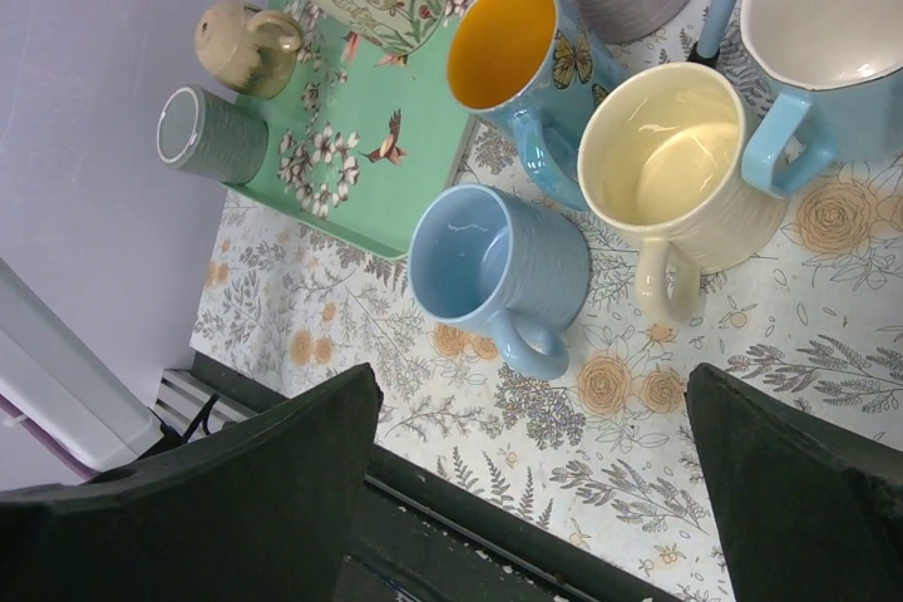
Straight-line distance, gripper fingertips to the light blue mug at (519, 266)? ~18.0 cm
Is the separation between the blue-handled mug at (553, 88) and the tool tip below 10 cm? no
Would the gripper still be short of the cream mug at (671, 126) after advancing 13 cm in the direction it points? yes
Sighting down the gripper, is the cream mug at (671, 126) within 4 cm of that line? no
